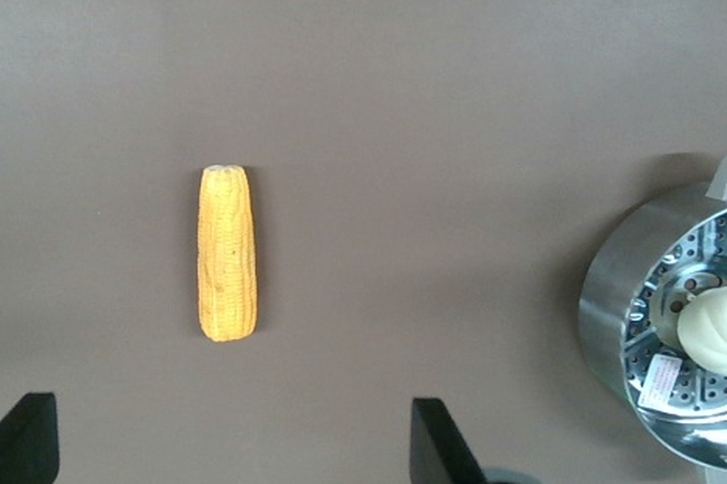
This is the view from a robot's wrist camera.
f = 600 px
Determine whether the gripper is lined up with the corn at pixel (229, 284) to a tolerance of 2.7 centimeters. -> No.
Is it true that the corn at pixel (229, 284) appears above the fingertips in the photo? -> Yes.
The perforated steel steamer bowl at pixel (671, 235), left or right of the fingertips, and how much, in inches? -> 12.8 inches to the right.
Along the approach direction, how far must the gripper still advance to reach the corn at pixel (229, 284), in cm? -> ~34.5 centimeters.
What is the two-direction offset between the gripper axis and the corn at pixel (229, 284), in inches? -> 1.1 inches to the left / 2.3 inches down.
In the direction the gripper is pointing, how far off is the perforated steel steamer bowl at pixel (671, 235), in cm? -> ~30.6 centimeters.
